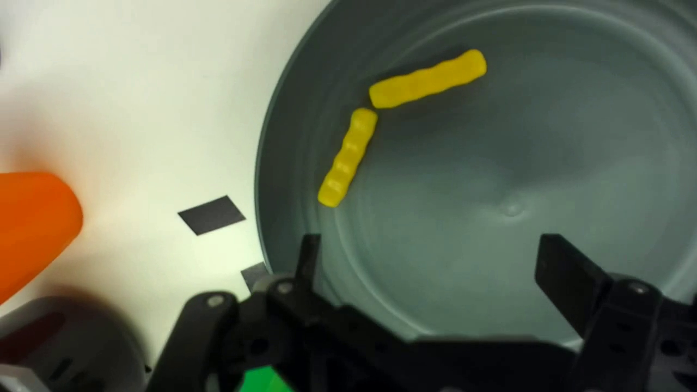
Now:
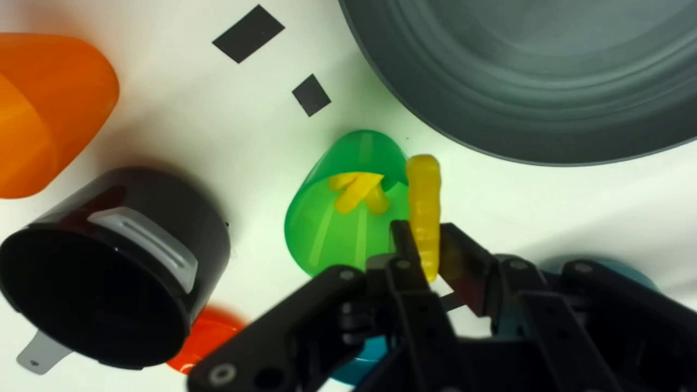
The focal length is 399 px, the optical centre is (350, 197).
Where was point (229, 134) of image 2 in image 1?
[172, 291]
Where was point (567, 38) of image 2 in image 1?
[497, 296]
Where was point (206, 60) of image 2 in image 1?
[168, 225]
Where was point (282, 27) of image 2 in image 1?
[243, 218]
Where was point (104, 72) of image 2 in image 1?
[68, 214]
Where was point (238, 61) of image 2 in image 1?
[197, 233]
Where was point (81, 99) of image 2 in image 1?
[28, 250]
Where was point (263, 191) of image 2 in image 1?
hidden
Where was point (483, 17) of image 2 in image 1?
[424, 260]
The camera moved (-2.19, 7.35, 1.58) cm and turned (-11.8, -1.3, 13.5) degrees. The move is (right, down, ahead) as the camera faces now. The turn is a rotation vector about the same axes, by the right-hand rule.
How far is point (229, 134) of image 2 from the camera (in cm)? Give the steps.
Match in image 1: (172, 291)
Lens distortion: small
Without the rotation = (172, 291) rotated by (11.8, 1.3, -13.5) degrees = (205, 243)
Parallax in y = 243 - 134 = 109 px
Pixels from centre = 243 - 197 = 46 px
Depth = (focal length * move down - pixels from centre * move ahead) / parallax = (399 * 7.35 - 46 * 1.58) / 109 = (2932.65 - 72.68) / 109 = 2859.97 / 109 = 26.2 cm
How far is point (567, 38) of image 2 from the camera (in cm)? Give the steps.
Match in image 1: (497, 296)
Lens distortion: small
Without the rotation = (497, 296) rotated by (11.8, 1.3, -13.5) degrees = (514, 176)
Parallax in y = 176 - 38 = 138 px
Pixels from centre = 176 - 197 = -21 px
Depth = (focal length * move down - pixels from centre * move ahead) / parallax = (399 * 7.35 - (-21) * 1.58) / 138 = (2932.65 - (-33.18)) / 138 = 2965.83 / 138 = 21.5 cm
